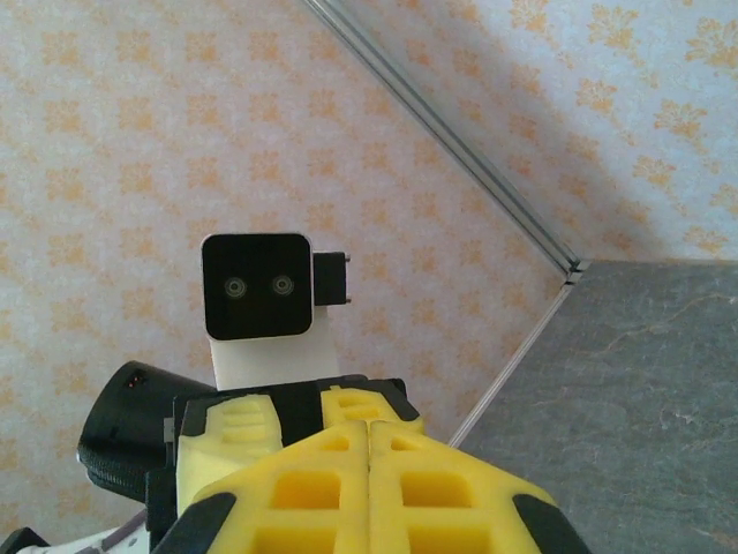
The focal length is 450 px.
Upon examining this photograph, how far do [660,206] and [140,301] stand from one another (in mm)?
753

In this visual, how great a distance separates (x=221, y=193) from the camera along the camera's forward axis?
27.66 inches

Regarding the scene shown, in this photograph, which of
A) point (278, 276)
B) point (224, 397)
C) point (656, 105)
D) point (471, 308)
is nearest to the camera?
point (224, 397)

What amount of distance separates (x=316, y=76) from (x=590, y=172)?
450 millimetres

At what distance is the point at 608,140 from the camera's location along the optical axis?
56.9 cm

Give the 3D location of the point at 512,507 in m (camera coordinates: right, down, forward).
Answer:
(0.019, 0.031, 0.060)

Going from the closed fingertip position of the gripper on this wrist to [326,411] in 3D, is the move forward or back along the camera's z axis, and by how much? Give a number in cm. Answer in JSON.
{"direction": "forward", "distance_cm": 4.3}

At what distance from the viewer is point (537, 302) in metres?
0.879

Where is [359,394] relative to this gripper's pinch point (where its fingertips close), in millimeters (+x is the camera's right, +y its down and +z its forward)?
(-5, 5, 55)

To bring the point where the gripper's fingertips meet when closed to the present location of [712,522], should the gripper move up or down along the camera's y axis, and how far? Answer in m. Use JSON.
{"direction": "down", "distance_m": 0.191}

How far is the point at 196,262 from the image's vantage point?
0.698 metres

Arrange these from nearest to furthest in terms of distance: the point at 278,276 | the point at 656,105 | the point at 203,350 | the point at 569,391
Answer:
the point at 278,276, the point at 656,105, the point at 569,391, the point at 203,350

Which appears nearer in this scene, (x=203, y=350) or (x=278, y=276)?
(x=278, y=276)

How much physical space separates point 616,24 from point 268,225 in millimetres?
526

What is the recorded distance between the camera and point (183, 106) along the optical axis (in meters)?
0.679

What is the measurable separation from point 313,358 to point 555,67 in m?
0.509

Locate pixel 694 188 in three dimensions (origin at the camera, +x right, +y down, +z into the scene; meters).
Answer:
(0.385, -0.101, 0.535)

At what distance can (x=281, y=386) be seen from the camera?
0.167 meters

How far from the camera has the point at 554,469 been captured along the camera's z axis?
56.9 cm

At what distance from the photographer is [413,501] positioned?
0.237 ft

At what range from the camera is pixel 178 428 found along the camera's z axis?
154mm

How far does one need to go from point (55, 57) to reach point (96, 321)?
1.242ft

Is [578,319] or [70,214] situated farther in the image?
[578,319]

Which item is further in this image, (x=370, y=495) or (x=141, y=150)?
(x=141, y=150)

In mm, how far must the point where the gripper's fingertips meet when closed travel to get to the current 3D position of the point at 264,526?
39

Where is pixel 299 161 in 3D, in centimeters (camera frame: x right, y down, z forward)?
(-12.1, -18.2, 73.3)

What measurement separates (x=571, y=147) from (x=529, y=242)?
0.878 feet
